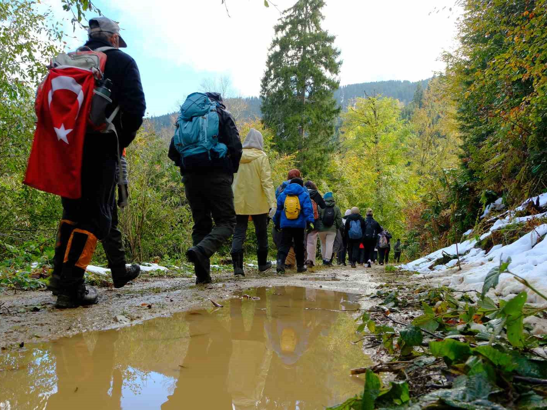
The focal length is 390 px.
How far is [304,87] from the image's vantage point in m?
29.9

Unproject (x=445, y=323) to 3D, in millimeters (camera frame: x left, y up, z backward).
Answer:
(-803, -552, -1805)

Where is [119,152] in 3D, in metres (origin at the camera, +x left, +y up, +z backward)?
(1.27, 0.44, -3.28)

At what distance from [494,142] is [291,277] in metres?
5.10

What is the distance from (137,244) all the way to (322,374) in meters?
7.49

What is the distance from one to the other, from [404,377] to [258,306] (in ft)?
6.33

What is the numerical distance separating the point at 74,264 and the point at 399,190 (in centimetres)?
2846

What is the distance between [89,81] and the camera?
9.65ft

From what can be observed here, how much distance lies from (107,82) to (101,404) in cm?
247

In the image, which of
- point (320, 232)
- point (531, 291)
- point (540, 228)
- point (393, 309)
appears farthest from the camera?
point (320, 232)

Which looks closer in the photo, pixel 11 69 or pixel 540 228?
pixel 540 228

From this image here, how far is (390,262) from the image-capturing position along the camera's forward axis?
20459 millimetres

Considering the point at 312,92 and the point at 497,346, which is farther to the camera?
the point at 312,92

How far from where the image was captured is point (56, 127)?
9.41 feet

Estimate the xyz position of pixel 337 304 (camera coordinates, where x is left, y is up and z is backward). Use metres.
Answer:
(-0.55, -0.85, -3.34)

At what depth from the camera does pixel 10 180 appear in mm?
7482

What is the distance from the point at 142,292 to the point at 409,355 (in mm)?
3008

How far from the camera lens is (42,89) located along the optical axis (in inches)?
116

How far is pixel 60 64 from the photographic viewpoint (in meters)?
3.06

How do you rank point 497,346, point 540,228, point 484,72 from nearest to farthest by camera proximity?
1. point 497,346
2. point 540,228
3. point 484,72

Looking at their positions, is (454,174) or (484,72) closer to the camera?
(484,72)

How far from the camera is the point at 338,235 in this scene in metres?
12.9

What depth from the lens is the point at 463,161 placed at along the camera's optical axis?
36.0ft
